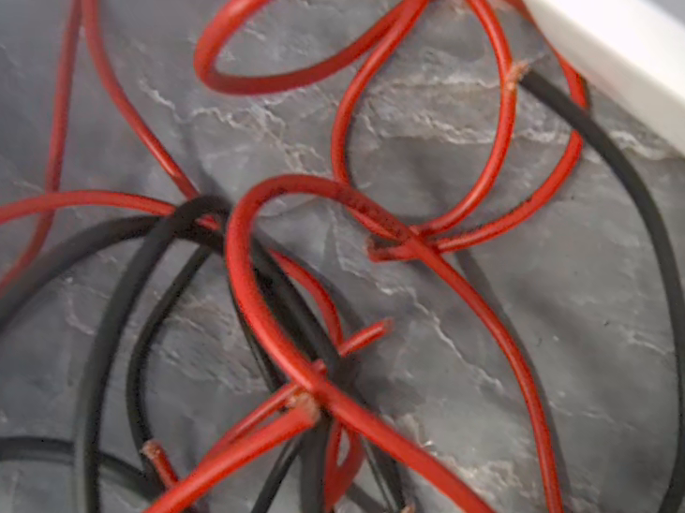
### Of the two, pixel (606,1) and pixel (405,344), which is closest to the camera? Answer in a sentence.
Out of pixel (606,1) and pixel (405,344), closest to the camera is pixel (606,1).

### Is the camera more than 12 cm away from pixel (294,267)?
yes

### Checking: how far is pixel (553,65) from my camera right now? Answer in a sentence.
From the lens, pixel (553,65) is about 13.2 cm away.

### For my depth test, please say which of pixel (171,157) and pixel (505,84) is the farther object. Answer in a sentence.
Of the pair pixel (171,157) and pixel (505,84), the one farther out is pixel (171,157).

